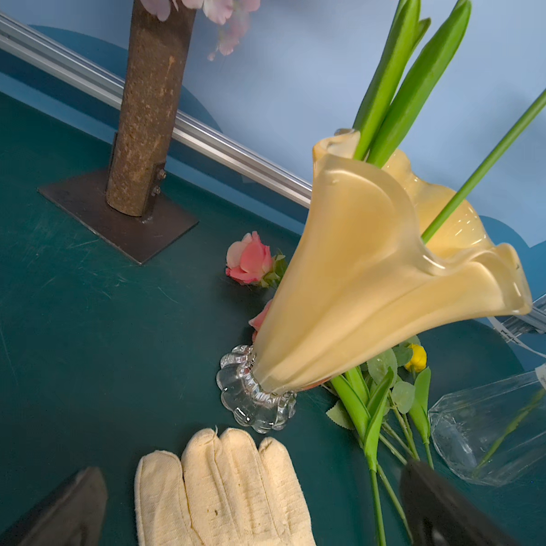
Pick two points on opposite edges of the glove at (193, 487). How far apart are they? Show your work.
Actual size: about 13.2 cm
Edge pixels: (134, 487), (300, 487)
Size in the image = 300 - 134 = 166 px
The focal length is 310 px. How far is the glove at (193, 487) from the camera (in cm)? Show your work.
Depth = focal length * actual size / size in the image = 310 * 13.2 / 166 = 24.7 cm
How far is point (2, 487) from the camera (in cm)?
18.4
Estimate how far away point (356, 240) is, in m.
0.160
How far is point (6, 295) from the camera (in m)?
0.253
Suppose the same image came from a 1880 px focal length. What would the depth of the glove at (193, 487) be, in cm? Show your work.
Depth = focal length * actual size / size in the image = 1880 * 13.2 / 166 = 149.5 cm
